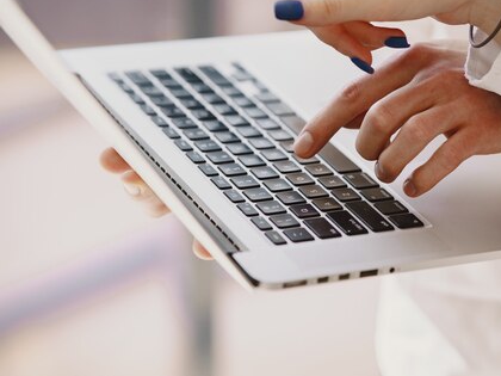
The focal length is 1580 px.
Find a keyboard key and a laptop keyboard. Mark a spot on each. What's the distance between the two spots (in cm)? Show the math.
Keyboard key: at (369, 216), depth ≈ 92.9 cm
Laptop keyboard: at (263, 156), depth ≈ 100.0 cm
Offset in the image plane ≈ 7.5 cm
Depth offset = 100.0 − 92.9 = 7.1 cm
Distance = √(offset in the image plane² + depth offset²) = √(7.5² + 7.1²) = 10.3 cm
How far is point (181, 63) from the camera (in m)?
1.147
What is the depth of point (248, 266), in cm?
84.9
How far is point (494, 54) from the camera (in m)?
0.960
